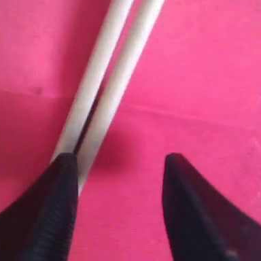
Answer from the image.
> Distance and direction, both horizontal and vertical, from the gripper's aim to the chopsticks at pixel x=111, y=37?
Left 0.4 cm and up 4.8 cm
> What is the projected distance from the fingertips to the chopsticks at pixel x=111, y=37 along the approach direction?
Approximately 1.6 cm
